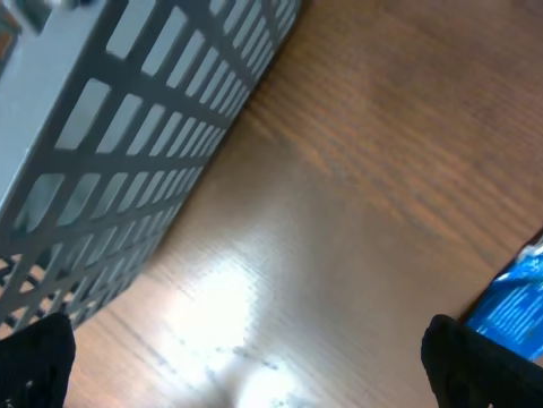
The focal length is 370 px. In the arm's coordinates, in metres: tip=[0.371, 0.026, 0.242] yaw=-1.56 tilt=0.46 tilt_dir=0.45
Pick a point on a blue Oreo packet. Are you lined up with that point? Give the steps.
Blue Oreo packet: at (541, 298)
Where the gripper would land: (300, 230)
Error right in the image ≈ 0.187 m
Error up in the image ≈ -0.045 m
Image right, in the arm's axes = (cos(yaw), sin(yaw)) = (cos(-1.56), sin(-1.56)) = (0.011, -1.000)
Image up, in the arm's axes = (-sin(yaw), cos(yaw)) = (1.000, 0.011)
Move = error right × image right + error up × image up = 0.187 × (0.011, -1.000) + (-0.045) × (1.000, 0.011) = (-0.043, -0.187) m
Goal = tip + move = (0.371, 0.026) + (-0.043, -0.187) = (0.328, -0.161) m
Length of the move = √((-0.043)² + (-0.187)²) = 0.192 m
Lined up (within 0.02 m)? 0.192 ≥ 0.02, so no
